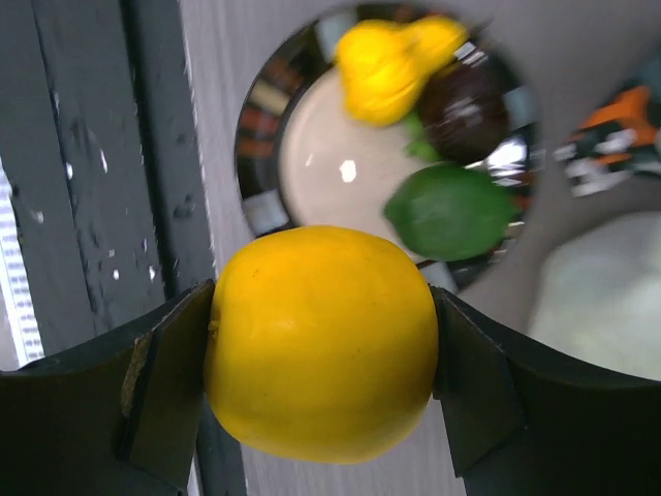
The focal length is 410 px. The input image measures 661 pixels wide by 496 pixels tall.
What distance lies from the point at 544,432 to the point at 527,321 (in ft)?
1.025

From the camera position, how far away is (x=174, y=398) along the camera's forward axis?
0.329 ft

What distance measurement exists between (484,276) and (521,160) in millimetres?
98

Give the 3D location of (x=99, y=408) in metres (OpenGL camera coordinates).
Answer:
(-0.040, -0.028, -0.068)

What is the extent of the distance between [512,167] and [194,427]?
0.276 m

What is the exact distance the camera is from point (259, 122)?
28.9 cm

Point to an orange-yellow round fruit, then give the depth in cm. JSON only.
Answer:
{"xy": [321, 341], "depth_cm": 10.7}

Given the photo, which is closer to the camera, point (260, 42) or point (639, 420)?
point (639, 420)

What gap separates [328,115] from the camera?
30.0 centimetres

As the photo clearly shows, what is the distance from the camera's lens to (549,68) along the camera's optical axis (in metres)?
0.311

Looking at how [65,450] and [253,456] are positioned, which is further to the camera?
[253,456]

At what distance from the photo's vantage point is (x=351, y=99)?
0.843ft

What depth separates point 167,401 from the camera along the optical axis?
9.6cm

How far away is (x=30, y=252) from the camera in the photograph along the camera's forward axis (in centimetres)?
31.5

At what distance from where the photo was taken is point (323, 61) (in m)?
0.286

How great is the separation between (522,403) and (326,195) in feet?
0.817

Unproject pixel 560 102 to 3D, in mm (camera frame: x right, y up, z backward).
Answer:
(180, 114, -315)
